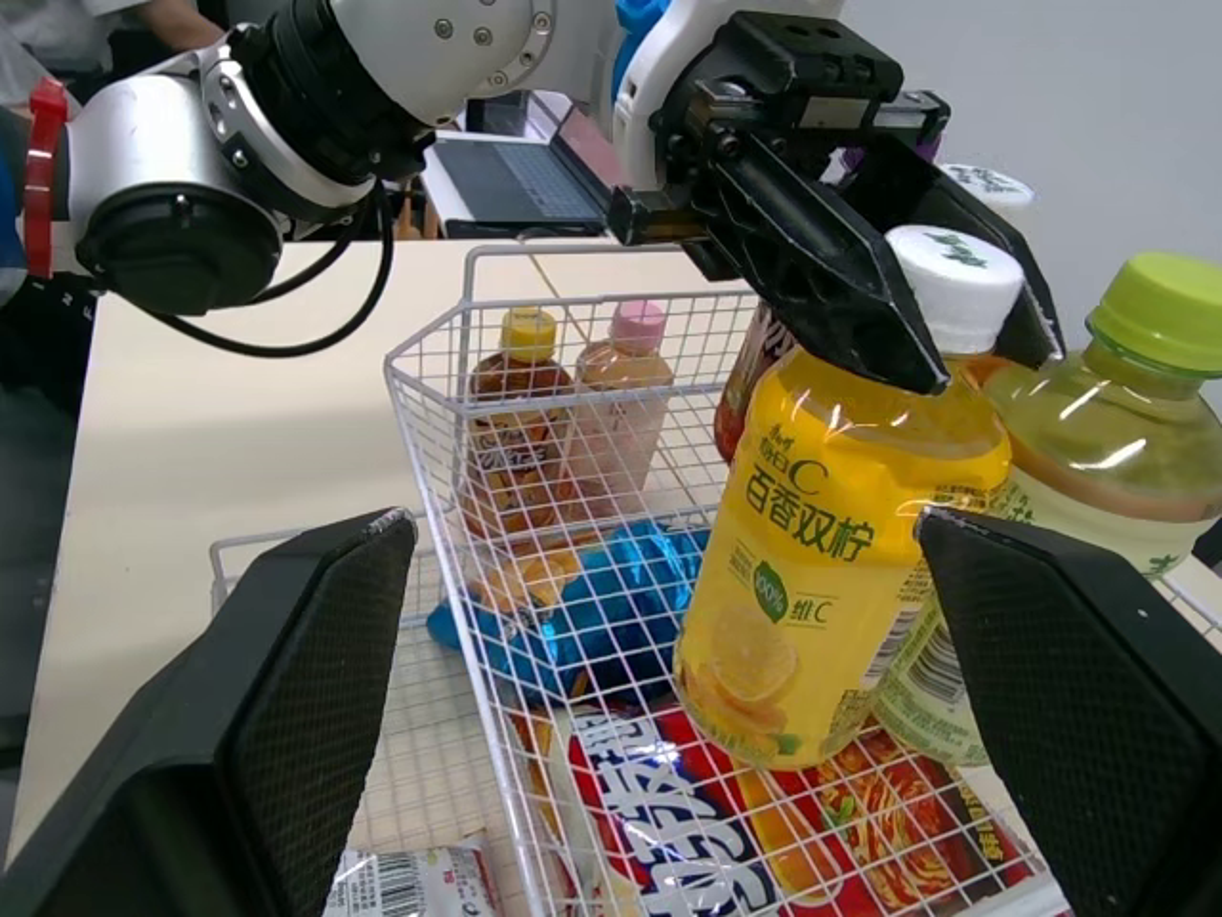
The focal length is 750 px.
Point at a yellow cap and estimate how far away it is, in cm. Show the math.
Pixel: (527, 329)
Edge pixels: (528, 308), (528, 362)
Apparent size = 362 - 308 = 54 px
Real size ~ 2.9 cm
Depth = focal length * real size / apparent size = 750 * 2.9 / 54 = 40.3 cm
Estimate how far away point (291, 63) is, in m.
0.236
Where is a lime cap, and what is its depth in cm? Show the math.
Pixel: (1159, 310)
Edge pixels: (1150, 360), (1179, 255)
Apparent size = sqrt((1179 - 1150)**2 + (360 - 255)**2) = 109 px
Real size ~ 2.4 cm
Depth = focal length * real size / apparent size = 750 * 2.4 / 109 = 16.5 cm
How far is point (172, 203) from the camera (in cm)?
24.7
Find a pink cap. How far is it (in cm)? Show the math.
Pixel: (638, 325)
Edge pixels: (611, 325), (665, 325)
Apparent size = 665 - 611 = 54 px
Real size ~ 3.0 cm
Depth = focal length * real size / apparent size = 750 * 3.0 / 54 = 41.7 cm
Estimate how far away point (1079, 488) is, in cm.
17.2
